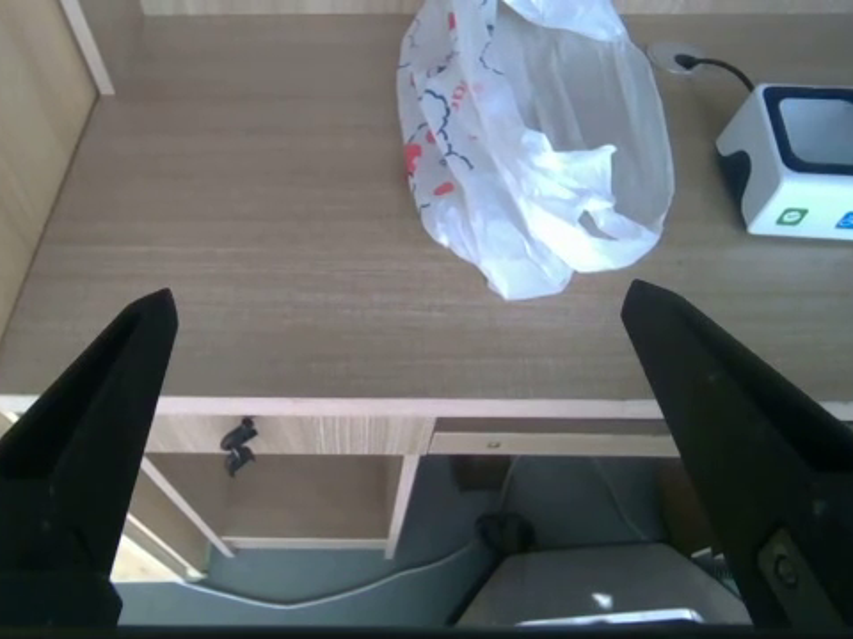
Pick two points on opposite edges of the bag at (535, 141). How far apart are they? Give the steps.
Real size ≈ 21.1 cm
Edges: (405, 158), (664, 126)
Size in the image = √((664 - 405)² + (158 - 126)²) = 261 px
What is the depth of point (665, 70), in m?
0.589
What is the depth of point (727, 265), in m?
0.454
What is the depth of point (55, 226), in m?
0.463
